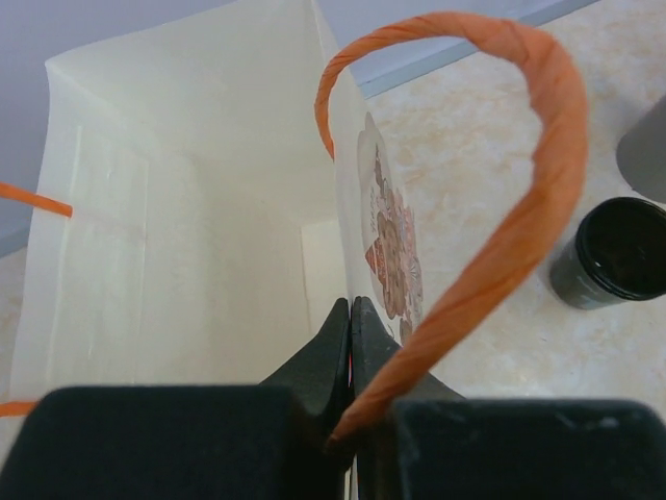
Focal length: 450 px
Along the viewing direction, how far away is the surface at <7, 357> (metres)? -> 0.46 metres
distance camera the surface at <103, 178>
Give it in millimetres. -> 229 millimetres
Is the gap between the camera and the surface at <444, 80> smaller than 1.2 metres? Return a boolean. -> true
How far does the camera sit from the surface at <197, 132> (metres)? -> 0.26 metres
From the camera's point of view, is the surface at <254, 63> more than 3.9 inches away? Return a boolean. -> true
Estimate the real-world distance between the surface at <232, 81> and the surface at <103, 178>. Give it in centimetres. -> 8 centimetres
